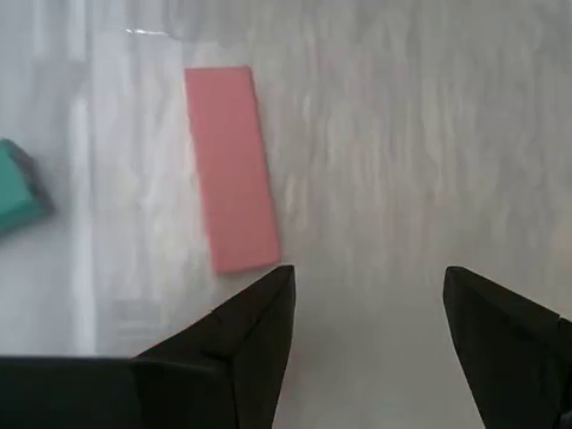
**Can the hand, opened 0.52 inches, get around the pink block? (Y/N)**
N.

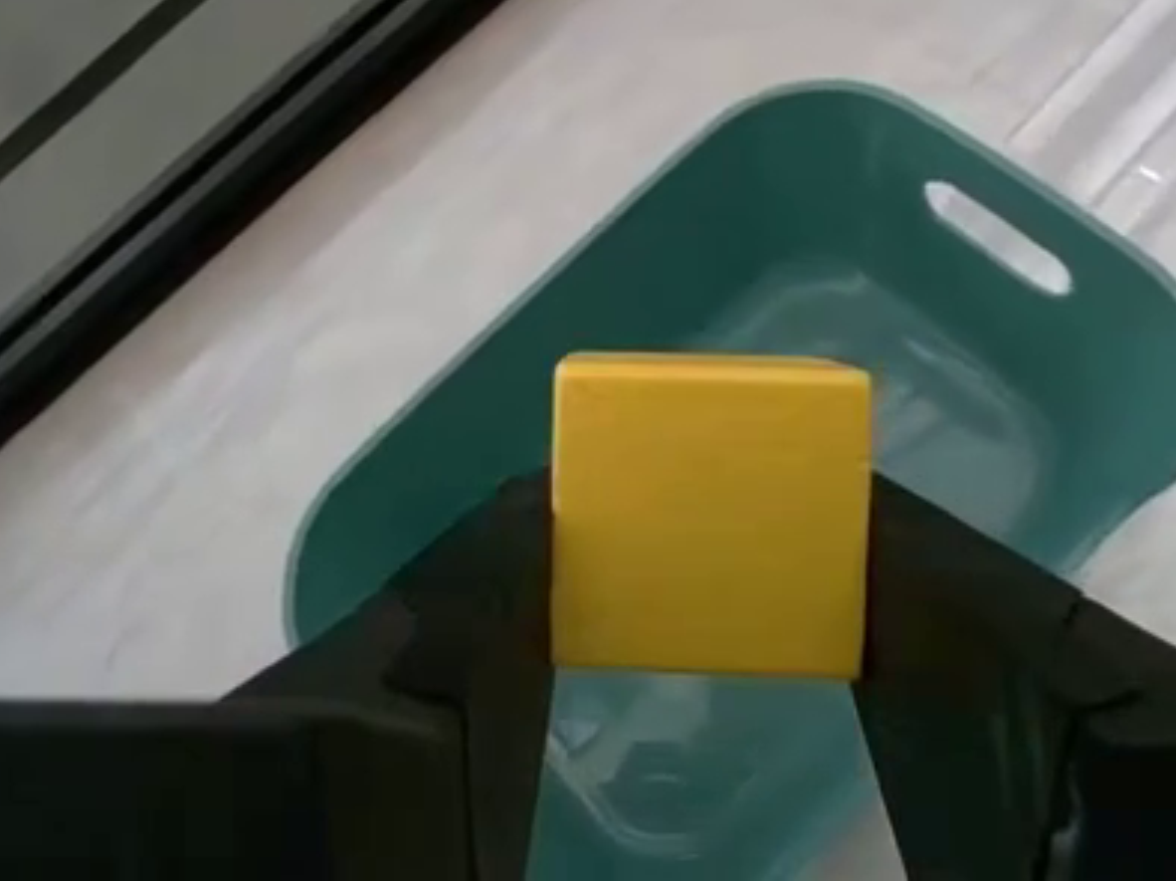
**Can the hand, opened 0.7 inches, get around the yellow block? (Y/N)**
N.

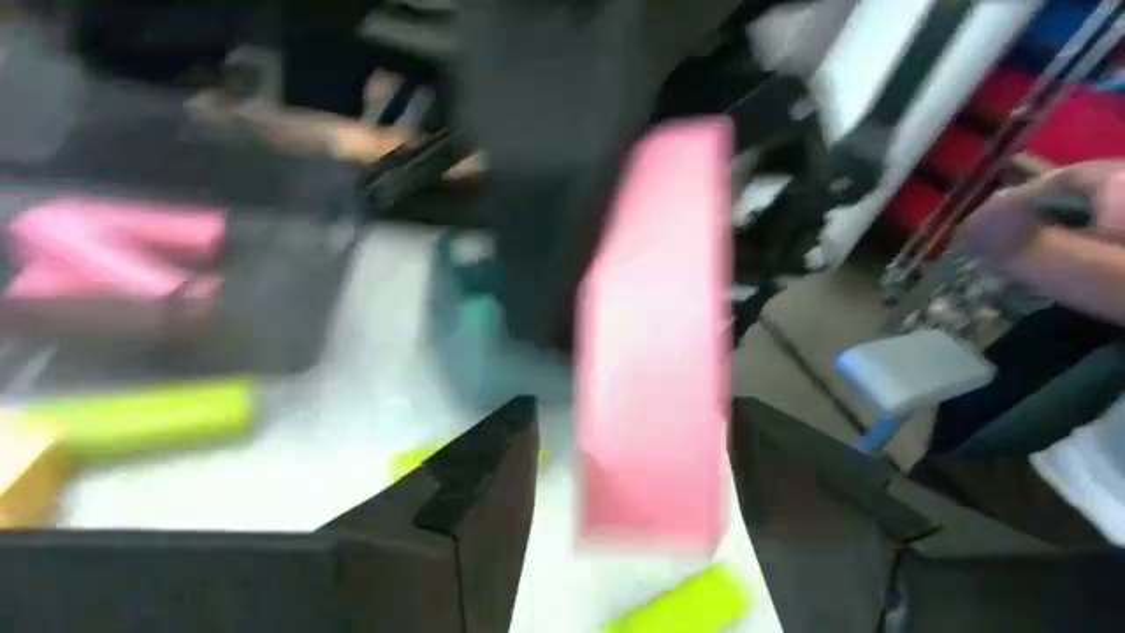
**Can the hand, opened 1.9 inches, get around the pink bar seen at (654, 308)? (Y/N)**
Y.

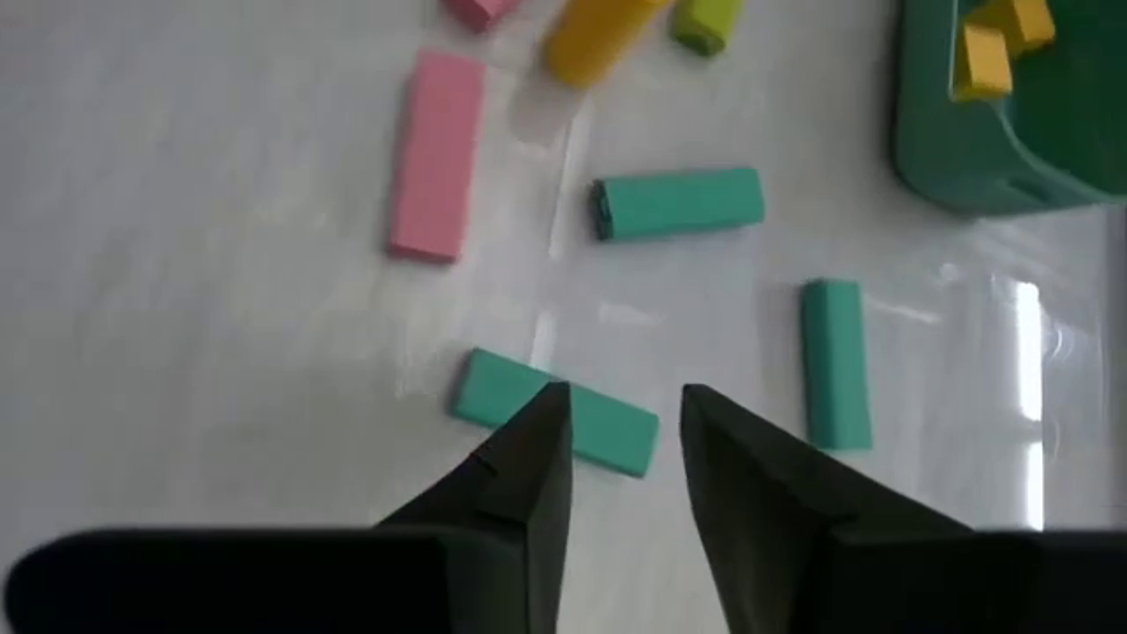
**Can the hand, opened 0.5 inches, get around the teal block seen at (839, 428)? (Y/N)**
N.

